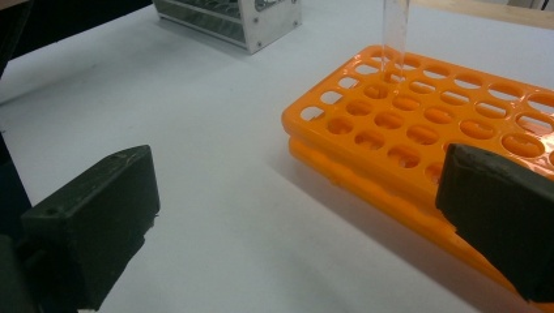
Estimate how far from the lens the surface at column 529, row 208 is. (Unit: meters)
0.061 meters
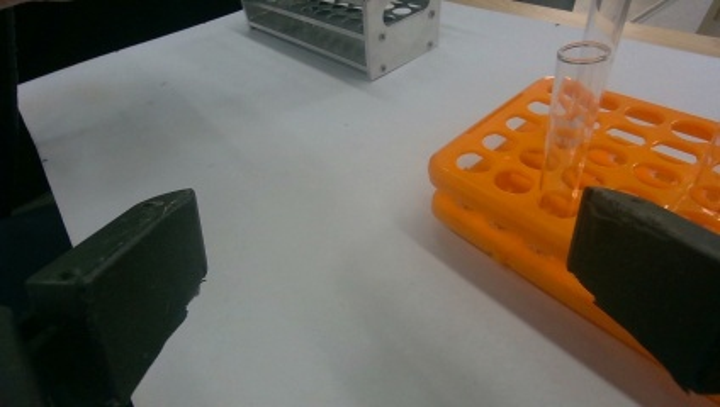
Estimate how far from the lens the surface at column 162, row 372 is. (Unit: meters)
0.174 meters
